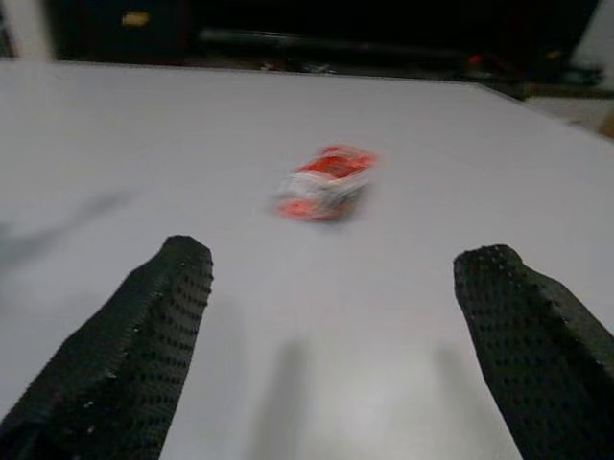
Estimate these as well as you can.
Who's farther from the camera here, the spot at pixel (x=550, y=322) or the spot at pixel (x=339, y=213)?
the spot at pixel (x=339, y=213)
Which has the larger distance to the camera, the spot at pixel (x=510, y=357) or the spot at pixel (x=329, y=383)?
the spot at pixel (x=329, y=383)
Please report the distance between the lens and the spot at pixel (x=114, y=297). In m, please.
about 0.071 metres
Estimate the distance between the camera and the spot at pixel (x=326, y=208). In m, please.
about 0.301 metres
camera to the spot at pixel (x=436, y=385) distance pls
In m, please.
about 0.180 metres
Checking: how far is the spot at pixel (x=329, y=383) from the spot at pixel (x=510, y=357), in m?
about 0.112 metres
